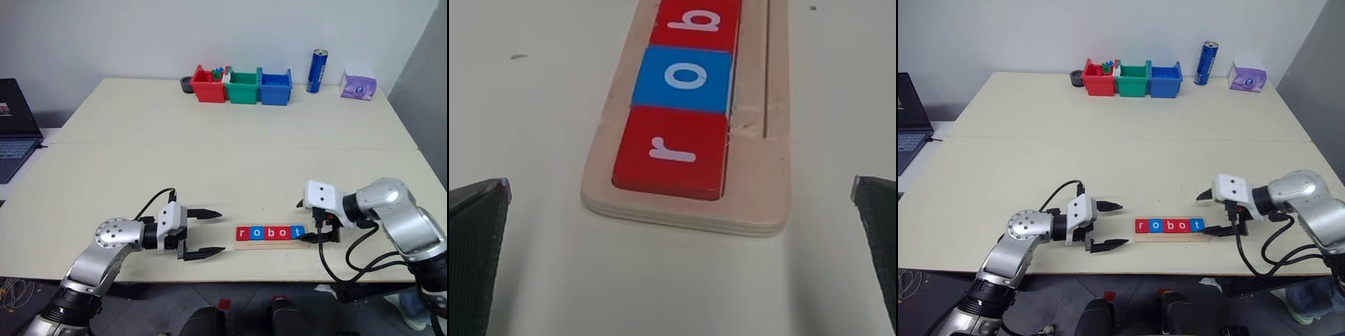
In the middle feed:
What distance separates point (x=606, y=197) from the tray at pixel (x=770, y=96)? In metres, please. Roughly 0.075 metres
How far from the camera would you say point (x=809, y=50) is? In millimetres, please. Roughly 220 millimetres
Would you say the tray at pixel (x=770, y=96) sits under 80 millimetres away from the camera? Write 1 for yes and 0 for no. 0
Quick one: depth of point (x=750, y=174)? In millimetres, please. Roughly 169 millimetres
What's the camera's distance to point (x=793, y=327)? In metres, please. Roughly 0.143 metres
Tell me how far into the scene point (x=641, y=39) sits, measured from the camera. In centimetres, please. Roughly 21.6 centimetres
